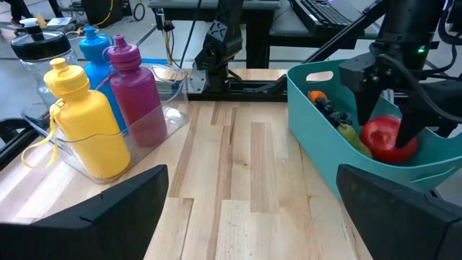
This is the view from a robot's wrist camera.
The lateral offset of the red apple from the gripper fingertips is 9.2 inches to the right.
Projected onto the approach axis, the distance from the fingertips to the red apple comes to 9.6 inches.
